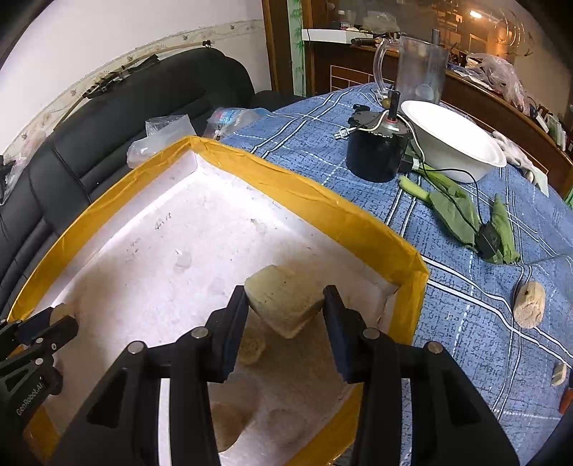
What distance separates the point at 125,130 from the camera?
0.537 metres

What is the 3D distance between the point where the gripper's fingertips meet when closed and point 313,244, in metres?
0.038

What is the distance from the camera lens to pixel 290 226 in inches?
5.83

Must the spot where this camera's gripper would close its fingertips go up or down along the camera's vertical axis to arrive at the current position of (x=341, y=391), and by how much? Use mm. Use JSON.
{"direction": "down", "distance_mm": 43}

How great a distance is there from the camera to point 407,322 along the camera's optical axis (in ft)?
0.271

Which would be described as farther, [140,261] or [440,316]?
[140,261]

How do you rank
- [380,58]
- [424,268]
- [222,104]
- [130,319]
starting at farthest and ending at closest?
[222,104], [380,58], [130,319], [424,268]

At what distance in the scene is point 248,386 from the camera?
3.73 inches

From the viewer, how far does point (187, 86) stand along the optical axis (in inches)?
24.93

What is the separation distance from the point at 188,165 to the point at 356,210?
0.150m

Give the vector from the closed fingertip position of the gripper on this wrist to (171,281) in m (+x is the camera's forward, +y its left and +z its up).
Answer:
(0.001, 0.075, 0.007)

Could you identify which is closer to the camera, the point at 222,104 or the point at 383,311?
the point at 383,311

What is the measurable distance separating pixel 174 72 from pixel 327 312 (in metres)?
0.902

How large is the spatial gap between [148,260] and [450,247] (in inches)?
9.00

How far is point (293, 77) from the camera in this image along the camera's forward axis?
0.947 meters

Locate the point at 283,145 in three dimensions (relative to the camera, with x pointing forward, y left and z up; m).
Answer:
(0.217, 0.001, 0.095)

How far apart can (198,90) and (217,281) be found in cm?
85.2

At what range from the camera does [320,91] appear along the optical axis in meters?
0.791

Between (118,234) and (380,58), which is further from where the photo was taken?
(380,58)

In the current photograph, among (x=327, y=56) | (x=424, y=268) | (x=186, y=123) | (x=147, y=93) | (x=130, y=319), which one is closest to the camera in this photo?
(x=424, y=268)

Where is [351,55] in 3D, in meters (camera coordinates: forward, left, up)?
(0.552, -0.237, 0.638)

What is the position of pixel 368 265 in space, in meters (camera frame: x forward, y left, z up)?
(0.121, -0.049, -0.016)

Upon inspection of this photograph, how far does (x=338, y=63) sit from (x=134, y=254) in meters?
0.878

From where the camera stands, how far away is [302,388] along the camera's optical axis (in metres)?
0.094

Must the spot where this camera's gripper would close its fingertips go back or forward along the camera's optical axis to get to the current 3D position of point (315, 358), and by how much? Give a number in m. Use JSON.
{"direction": "back", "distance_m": 0.027}

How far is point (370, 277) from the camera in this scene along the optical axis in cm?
12.3

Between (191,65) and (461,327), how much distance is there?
98.7cm
